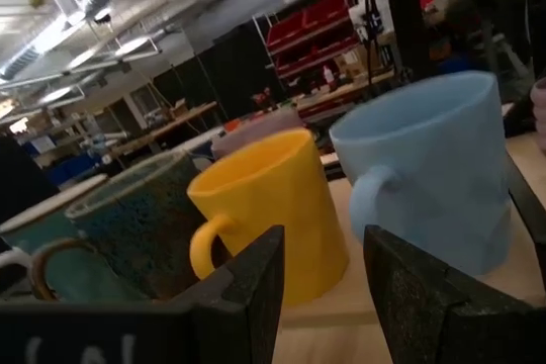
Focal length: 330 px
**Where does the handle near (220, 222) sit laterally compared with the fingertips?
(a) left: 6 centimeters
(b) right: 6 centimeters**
a

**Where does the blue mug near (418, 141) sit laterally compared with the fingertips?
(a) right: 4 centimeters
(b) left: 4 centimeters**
a

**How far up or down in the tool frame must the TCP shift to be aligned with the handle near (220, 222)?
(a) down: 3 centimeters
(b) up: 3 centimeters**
a

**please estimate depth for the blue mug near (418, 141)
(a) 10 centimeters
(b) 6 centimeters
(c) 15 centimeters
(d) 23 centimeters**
c

